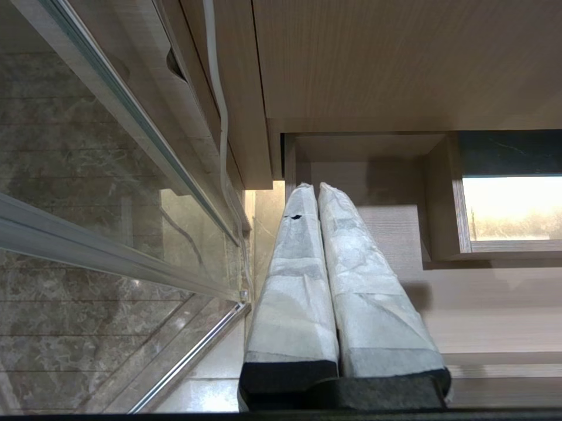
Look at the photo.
Query: Is pixel (201, 243) or is pixel (143, 144) the farther one from the camera?
1) pixel (143, 144) 2) pixel (201, 243)
Result: 2
Query: Does the gap between the lens and pixel (201, 354) exceed 40 cm?
1) No 2) Yes
Result: 2
Query: Going by depth from the camera, is pixel (404, 162) the nearer one relative to pixel (342, 76)?
1) Yes 2) No
Result: 2
Query: Tell me which of pixel (385, 90) and pixel (223, 26) is more distant from the lens.
1) pixel (223, 26) 2) pixel (385, 90)
Result: 2
Query: In the actual world, pixel (201, 243) is how far from pixel (404, 162)?
1) 12.3 cm 2) 76.5 cm 3) 22.7 cm 4) 41.7 cm
Result: 4
Query: If I drew a straight line from pixel (223, 26) to pixel (201, 354), how long would it be?
1) 135.2 cm 2) 73.8 cm
Result: 2
